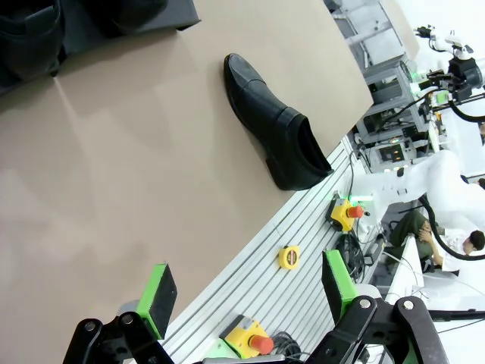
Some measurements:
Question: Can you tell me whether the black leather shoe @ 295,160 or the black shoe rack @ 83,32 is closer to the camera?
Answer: The black shoe rack is in front.

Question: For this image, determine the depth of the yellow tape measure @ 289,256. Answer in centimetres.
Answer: It's about 67.7 cm away.

